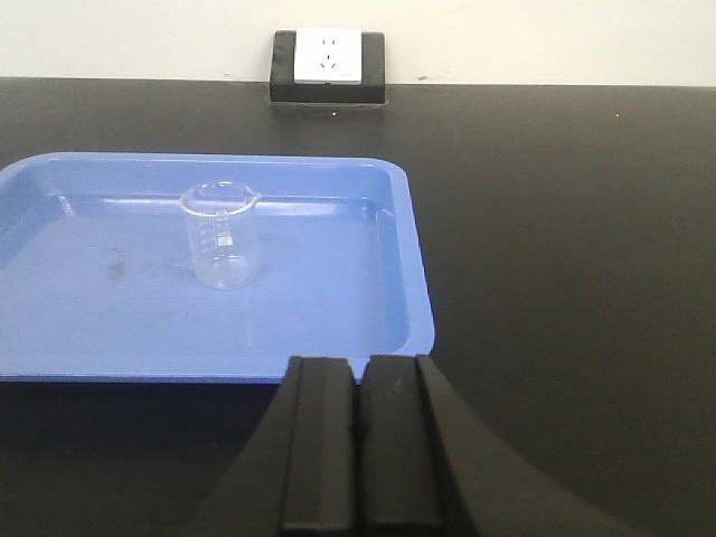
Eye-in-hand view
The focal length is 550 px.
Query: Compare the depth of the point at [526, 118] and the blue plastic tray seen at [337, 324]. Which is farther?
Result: The point at [526, 118].
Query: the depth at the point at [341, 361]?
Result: About 11.2 cm.
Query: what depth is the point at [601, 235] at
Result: About 45.7 cm.
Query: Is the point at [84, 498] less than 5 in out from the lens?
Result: No.
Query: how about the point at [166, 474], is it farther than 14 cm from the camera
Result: Yes.
